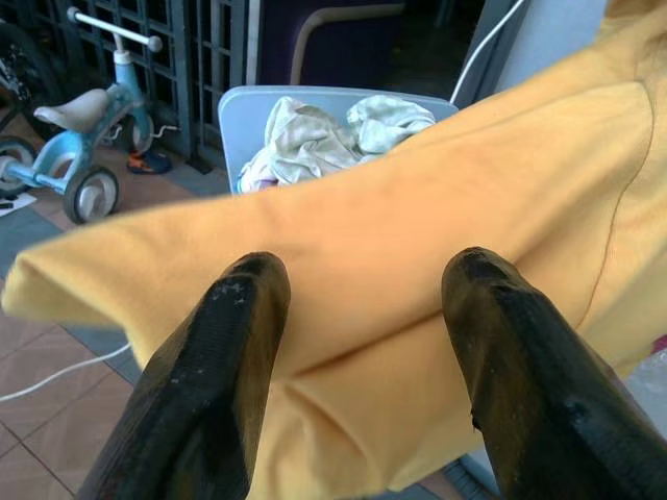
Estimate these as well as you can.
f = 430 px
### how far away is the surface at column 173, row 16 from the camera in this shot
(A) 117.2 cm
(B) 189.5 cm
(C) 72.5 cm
(A) 117.2 cm

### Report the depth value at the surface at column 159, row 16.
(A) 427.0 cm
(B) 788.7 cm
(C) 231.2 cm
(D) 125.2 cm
(D) 125.2 cm

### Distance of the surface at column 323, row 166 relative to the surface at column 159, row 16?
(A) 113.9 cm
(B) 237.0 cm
(A) 113.9 cm

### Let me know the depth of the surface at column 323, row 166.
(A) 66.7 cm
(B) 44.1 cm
(B) 44.1 cm

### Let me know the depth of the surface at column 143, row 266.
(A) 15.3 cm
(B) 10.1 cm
(B) 10.1 cm

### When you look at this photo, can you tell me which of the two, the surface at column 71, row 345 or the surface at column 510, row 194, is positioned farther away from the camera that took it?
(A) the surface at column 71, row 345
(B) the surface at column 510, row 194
(A) the surface at column 71, row 345

